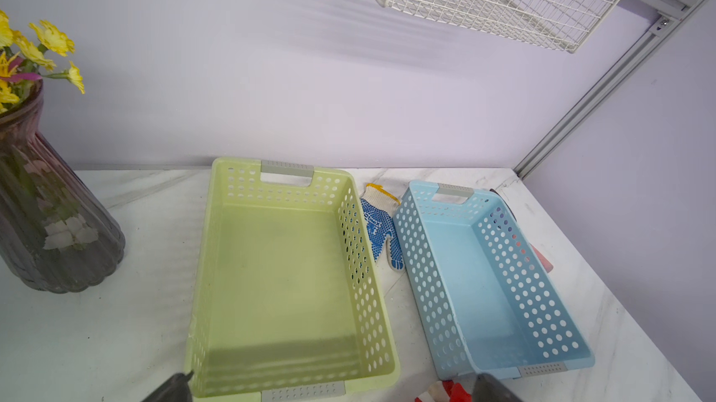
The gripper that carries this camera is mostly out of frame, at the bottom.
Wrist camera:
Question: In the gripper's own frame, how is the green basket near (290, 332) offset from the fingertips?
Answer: Left 2.3 in, then down 7.4 in, then forward 8.2 in.

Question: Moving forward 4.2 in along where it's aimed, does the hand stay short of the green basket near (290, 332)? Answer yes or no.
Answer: Yes.

